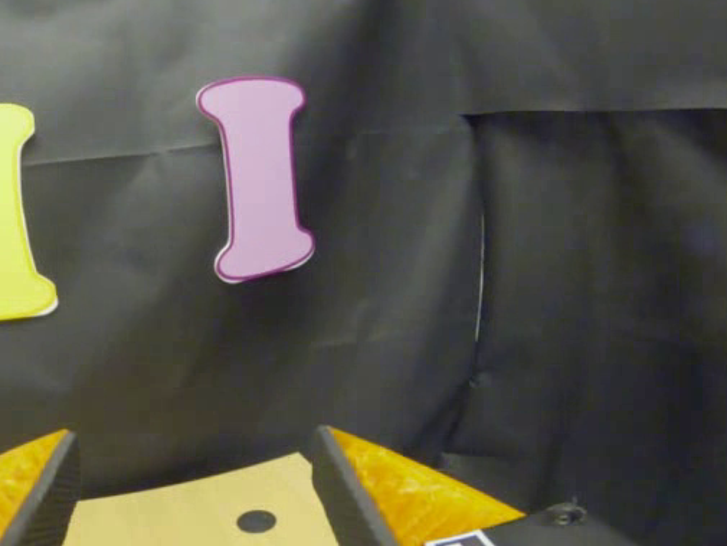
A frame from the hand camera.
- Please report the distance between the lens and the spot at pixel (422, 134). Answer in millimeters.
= 1008
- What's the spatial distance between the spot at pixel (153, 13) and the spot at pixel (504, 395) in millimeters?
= 1198
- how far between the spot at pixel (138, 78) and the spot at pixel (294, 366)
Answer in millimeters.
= 678
